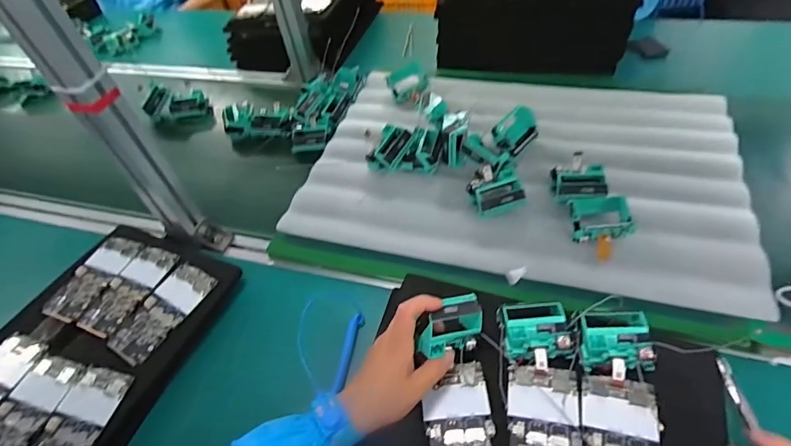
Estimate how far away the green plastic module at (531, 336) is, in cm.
47.4
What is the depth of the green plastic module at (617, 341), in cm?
45.8
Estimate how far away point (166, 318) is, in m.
0.55
